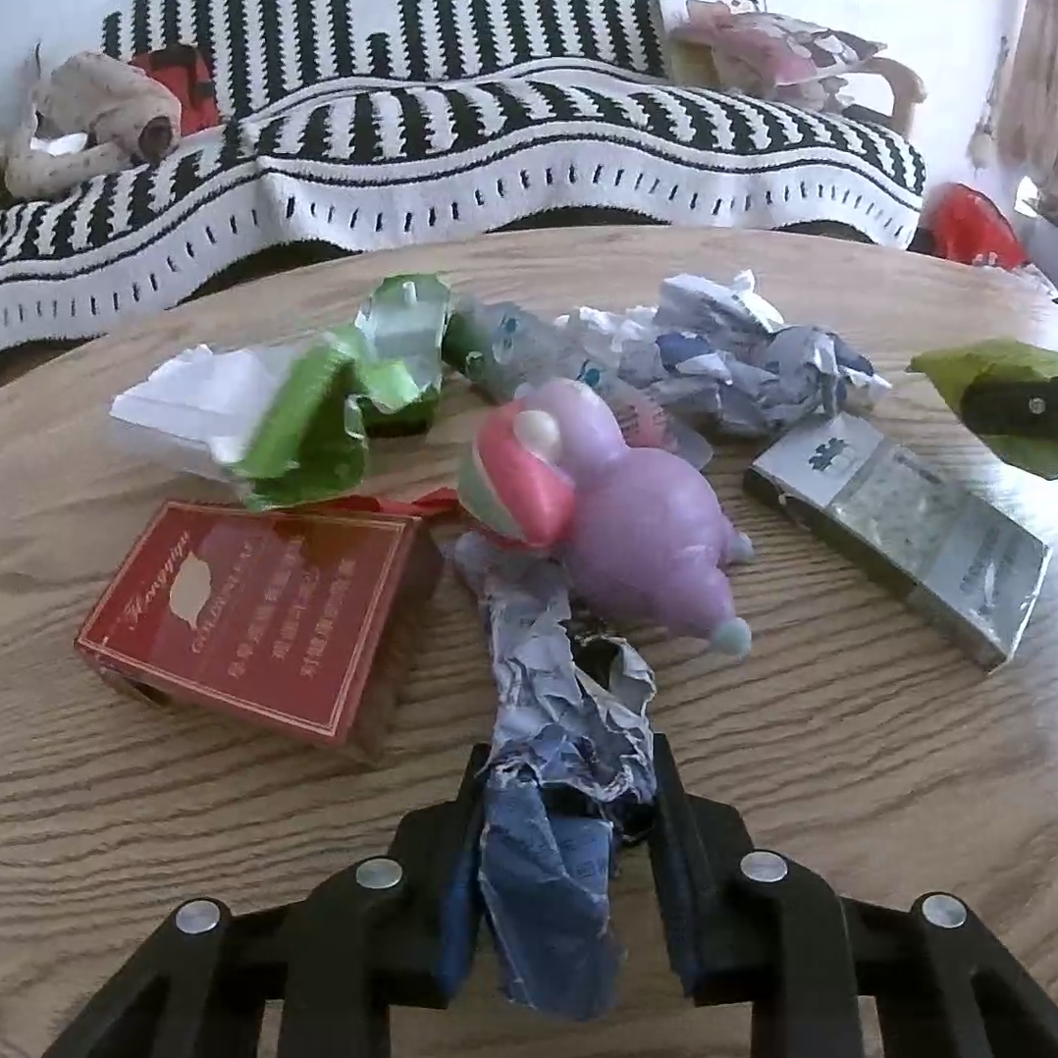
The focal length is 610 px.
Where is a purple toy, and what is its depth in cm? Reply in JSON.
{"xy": [639, 532], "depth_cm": 11.9}
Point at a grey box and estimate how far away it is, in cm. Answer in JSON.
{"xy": [955, 558], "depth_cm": 16.0}
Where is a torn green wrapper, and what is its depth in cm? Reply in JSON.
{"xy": [993, 358], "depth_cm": 15.7}
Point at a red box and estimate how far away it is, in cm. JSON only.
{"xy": [279, 620], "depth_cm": 12.6}
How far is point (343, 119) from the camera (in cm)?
54.9
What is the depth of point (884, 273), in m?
0.330
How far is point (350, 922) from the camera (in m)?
0.066
